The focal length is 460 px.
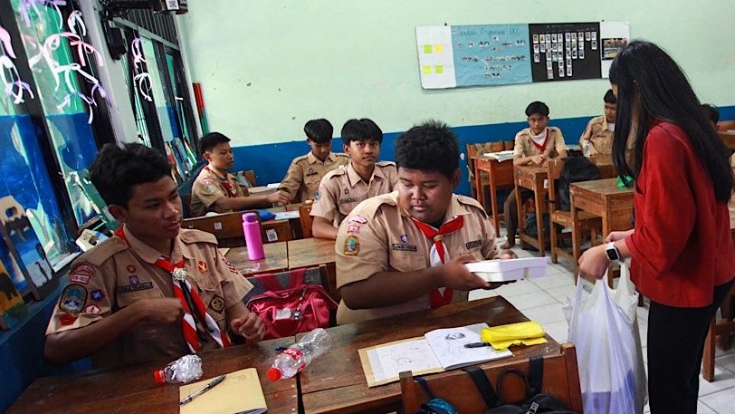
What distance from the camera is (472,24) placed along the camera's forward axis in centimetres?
570

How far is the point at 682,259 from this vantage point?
1326 mm

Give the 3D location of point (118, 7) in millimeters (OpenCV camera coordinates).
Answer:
(-1372, -1095, 2562)

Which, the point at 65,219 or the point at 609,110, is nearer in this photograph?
the point at 65,219

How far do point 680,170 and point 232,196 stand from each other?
3.03 m

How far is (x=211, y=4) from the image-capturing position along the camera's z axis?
16.9ft

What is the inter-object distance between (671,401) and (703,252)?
0.49 metres

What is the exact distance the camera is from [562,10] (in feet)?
19.3

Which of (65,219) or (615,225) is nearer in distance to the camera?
(65,219)

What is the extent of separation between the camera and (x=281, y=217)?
2.87 m

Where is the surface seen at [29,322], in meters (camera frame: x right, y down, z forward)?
(-0.95, 0.32, 1.31)

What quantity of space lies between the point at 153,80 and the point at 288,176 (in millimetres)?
1353

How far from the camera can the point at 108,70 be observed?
2521 millimetres

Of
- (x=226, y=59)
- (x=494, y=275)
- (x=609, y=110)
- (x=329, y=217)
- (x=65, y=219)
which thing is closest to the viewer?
(x=494, y=275)

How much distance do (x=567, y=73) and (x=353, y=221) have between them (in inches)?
217

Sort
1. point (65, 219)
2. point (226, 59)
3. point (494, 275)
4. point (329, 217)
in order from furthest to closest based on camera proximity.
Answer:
point (226, 59) > point (329, 217) > point (65, 219) > point (494, 275)

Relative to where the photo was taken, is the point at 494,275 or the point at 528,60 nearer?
the point at 494,275

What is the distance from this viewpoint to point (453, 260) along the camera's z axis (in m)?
1.35

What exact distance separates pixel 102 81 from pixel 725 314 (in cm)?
354

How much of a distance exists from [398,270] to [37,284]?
1.14 meters

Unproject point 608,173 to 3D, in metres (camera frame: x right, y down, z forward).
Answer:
(1.96, -0.27, 3.76)

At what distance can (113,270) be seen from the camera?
4.33 feet

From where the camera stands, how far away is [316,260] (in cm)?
217
